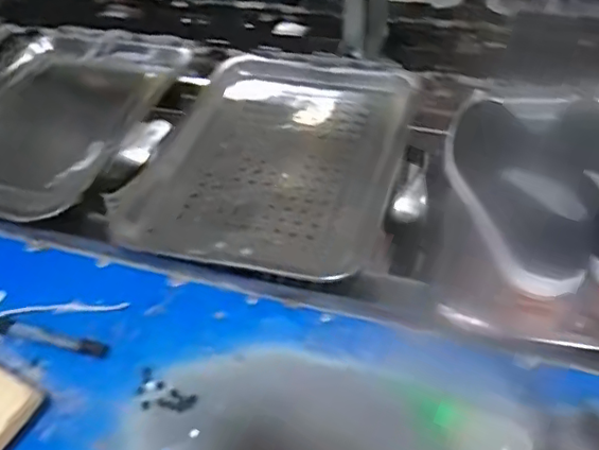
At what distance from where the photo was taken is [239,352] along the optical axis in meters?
0.55

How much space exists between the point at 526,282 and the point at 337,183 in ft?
0.74

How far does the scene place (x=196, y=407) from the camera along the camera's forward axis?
20.08 inches

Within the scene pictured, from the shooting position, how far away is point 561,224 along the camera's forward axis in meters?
0.51

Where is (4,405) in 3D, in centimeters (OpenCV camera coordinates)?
(-23.1, 14.2, 46.1)

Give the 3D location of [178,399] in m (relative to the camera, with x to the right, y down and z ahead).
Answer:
(-0.105, 0.152, 0.514)

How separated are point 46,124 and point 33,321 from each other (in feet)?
1.33

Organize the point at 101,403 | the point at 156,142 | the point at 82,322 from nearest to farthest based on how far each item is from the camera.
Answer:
the point at 101,403 → the point at 82,322 → the point at 156,142

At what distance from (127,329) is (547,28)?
74.0 cm

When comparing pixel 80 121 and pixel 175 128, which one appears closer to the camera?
pixel 175 128

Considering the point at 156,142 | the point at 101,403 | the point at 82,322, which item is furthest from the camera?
the point at 156,142

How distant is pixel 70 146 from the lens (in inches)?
36.05

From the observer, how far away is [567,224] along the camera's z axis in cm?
50.9

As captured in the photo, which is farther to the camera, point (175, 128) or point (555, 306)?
point (175, 128)

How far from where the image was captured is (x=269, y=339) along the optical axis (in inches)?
21.82

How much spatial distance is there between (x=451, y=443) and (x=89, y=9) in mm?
964

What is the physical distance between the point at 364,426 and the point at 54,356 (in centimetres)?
29.6

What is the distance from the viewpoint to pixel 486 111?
668mm

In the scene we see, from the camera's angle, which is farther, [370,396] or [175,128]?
[175,128]

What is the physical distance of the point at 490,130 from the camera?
2.110ft

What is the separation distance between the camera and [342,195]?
0.62m

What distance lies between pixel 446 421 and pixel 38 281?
42.4 cm

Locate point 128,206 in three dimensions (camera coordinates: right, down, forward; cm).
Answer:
(-18.1, -2.0, 62.5)
